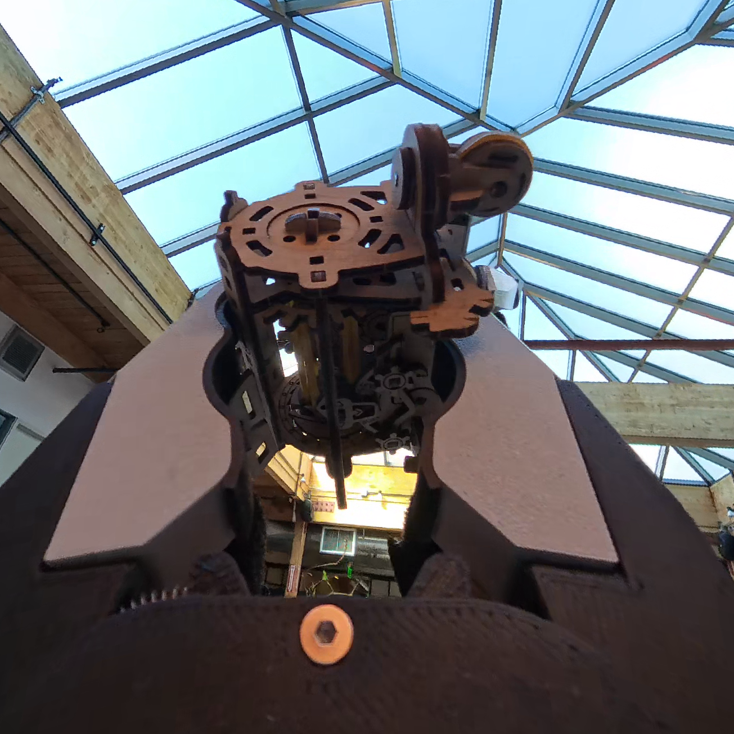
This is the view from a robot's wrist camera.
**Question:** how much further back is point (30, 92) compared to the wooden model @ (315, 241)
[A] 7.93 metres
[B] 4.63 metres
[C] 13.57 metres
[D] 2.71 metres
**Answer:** D

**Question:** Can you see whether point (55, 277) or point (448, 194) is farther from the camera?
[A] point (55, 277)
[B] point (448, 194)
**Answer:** A

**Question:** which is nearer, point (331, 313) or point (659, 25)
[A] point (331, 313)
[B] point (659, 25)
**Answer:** A

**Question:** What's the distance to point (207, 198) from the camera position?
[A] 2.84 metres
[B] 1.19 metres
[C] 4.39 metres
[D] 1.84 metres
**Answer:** C

